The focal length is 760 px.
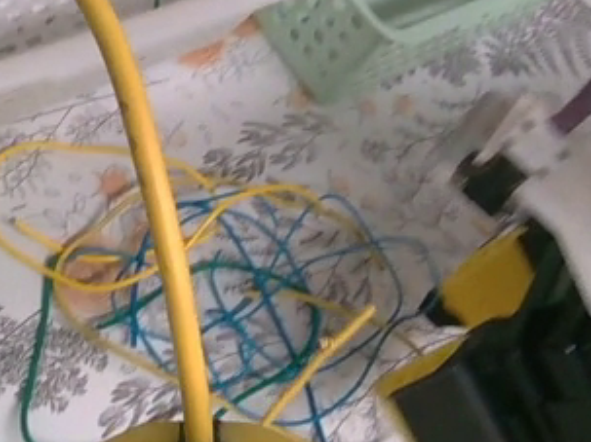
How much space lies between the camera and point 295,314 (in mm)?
400

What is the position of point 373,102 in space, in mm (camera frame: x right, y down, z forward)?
(49, -77, 496)

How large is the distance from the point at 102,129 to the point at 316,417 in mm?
186

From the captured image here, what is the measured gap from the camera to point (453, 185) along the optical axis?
27.4cm

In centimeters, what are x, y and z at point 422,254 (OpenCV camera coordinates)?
(7.2, 1.9, 45.6)

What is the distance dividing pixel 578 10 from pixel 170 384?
0.473 metres

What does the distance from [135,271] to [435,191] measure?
20.3 cm

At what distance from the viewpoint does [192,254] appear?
1.282 ft

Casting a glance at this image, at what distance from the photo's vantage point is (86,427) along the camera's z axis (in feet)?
1.080

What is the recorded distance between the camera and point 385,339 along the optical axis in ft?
1.370

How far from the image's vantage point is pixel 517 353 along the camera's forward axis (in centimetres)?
26.5

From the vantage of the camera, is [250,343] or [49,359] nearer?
[49,359]

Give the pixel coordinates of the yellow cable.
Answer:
(119, 49)

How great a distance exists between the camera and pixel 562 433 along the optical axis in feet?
0.898

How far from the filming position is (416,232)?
0.461 metres

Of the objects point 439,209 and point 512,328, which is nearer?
point 512,328

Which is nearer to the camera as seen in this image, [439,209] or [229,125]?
[229,125]

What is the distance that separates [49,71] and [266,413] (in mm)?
189
